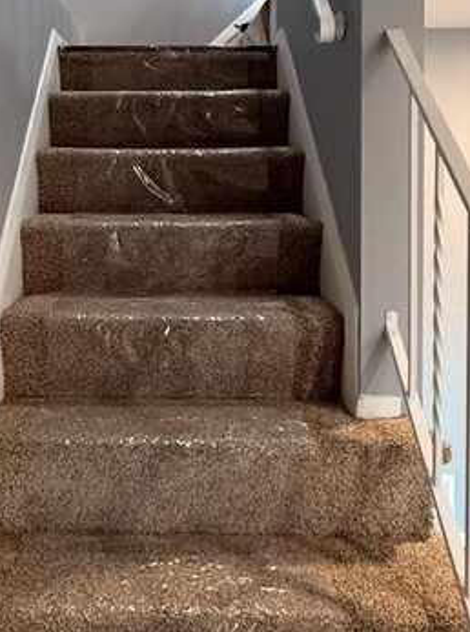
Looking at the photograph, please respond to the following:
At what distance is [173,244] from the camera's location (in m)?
1.83

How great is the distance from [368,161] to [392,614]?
0.78m

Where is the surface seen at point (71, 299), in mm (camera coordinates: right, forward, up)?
(-387, 1753, 45)

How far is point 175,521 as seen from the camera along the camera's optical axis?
4.85 ft

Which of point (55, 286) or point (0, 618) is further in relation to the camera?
point (55, 286)

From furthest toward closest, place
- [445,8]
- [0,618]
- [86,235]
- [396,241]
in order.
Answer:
[445,8] > [86,235] > [396,241] > [0,618]

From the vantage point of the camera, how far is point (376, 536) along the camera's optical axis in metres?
1.50

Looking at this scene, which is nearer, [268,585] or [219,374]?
[268,585]

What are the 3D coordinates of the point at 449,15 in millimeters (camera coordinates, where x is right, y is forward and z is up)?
(742, 2544, 1051)

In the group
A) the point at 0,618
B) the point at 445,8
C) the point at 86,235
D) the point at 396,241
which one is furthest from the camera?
the point at 445,8

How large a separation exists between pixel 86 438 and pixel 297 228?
0.73 metres

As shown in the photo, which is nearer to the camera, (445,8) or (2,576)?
(2,576)

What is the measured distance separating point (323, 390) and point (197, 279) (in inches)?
16.0

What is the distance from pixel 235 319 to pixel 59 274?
1.60 feet

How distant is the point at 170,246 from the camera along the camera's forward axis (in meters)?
1.83

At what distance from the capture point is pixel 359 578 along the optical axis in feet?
4.57

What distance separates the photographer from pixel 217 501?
1.47 meters

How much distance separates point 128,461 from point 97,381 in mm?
260

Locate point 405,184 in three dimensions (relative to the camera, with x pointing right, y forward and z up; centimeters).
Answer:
(33, 150, 27)

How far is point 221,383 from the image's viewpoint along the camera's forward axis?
5.43ft

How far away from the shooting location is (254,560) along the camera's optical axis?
4.65 feet

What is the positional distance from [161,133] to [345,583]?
1.39 metres

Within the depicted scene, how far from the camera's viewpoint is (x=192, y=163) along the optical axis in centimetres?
204
